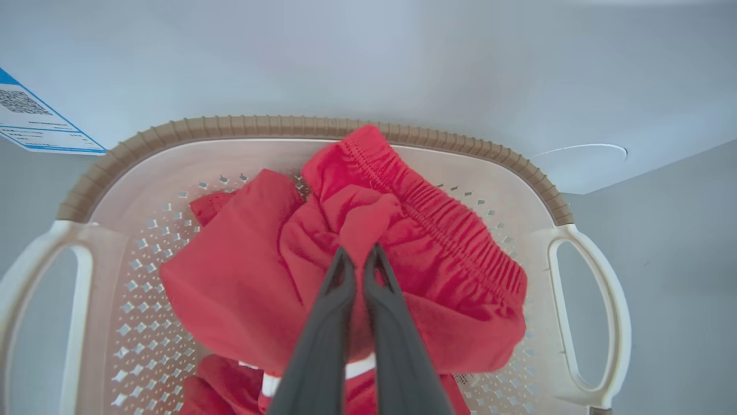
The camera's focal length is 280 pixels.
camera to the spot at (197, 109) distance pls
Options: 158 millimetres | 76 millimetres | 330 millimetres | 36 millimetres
158 millimetres
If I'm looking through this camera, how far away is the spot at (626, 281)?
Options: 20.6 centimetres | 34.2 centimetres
34.2 centimetres
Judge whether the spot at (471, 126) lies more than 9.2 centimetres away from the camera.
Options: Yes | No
Yes
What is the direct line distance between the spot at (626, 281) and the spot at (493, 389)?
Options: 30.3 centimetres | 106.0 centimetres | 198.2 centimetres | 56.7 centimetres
30.3 centimetres
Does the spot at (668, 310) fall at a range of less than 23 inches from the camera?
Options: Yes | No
Yes
